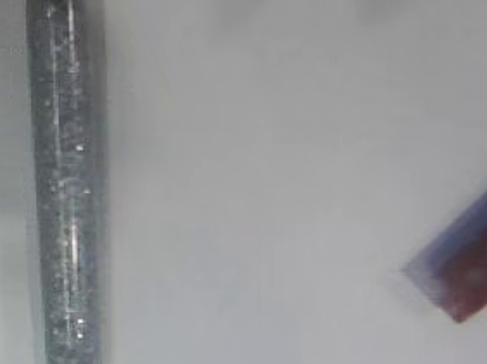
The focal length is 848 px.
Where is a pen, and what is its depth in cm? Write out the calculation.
Position in the image: (62, 200)
Edges: (35, 143), (92, 140)
Size in pixels = √((92 − 35)² + (143 − 140)²) = 57 px
Physical size ≈ 1.3 cm
Distance = focal length × physical size / size in pixels = 848 × 1.3 / 57 = 19.3 cm
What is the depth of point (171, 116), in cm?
19.8
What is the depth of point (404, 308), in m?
0.214
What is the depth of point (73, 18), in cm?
19.0
